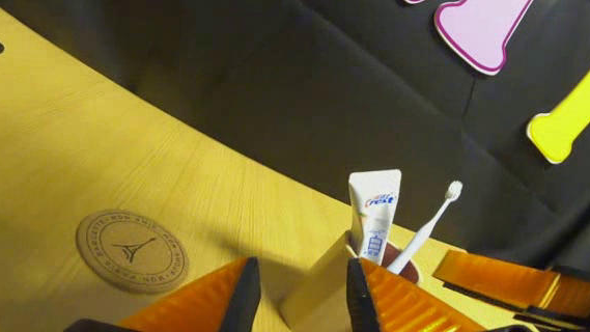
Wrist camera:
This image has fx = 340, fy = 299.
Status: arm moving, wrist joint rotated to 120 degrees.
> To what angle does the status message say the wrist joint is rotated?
The wrist joint is rotated to 120 degrees.
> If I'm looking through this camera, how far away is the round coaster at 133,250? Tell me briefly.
About 0.231 meters from the camera.
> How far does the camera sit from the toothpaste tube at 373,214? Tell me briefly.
It's roughly 0.239 meters from the lens.
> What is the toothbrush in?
A cup, beside the toothpaste
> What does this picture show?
A gripper with orange fingers is over a light wooden table that has a round brown coaster and a cup holding a toothbrush and a tube of toothpaste, with a black backdrop behind.
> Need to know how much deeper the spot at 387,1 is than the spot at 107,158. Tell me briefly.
The gap is 0.049 meters.
